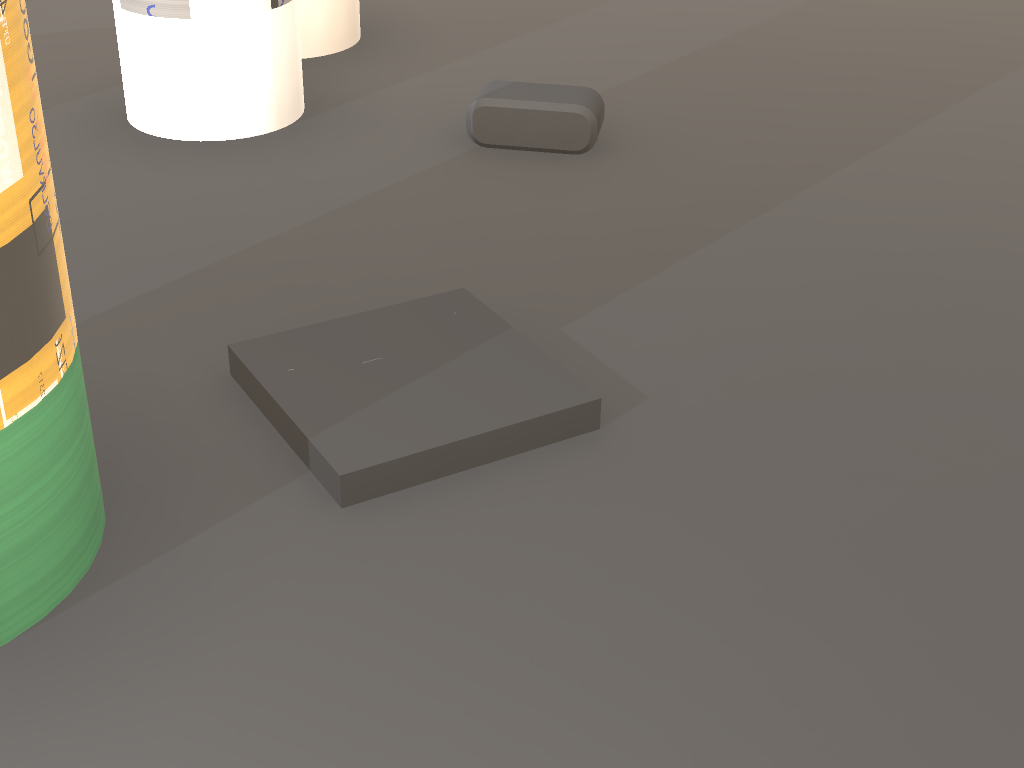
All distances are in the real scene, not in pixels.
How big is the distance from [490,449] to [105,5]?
38.8cm

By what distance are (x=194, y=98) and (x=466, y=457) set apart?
0.699 feet

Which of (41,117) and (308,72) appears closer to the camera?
(41,117)

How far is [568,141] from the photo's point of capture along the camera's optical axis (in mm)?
450

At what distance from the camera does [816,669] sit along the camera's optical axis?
0.795ft

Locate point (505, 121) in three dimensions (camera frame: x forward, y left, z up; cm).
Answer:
(45.0, 0.2, 8.4)

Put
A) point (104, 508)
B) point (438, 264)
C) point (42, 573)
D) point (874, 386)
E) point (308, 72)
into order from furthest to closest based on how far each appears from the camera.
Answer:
point (308, 72), point (438, 264), point (874, 386), point (104, 508), point (42, 573)

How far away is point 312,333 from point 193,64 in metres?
0.16

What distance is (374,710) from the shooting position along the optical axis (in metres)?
0.23

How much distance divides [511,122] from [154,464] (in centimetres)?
20.0

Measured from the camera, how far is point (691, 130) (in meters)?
0.47

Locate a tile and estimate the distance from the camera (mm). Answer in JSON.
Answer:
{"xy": [410, 394], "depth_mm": 305}

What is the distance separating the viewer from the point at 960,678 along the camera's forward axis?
0.24 m

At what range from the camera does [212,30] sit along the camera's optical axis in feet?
1.45

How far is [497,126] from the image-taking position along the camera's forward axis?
45.2cm

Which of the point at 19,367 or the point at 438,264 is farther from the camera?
the point at 438,264

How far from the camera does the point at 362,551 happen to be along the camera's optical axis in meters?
0.27

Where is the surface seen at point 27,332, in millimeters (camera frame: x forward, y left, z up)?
(231, 79, 8)
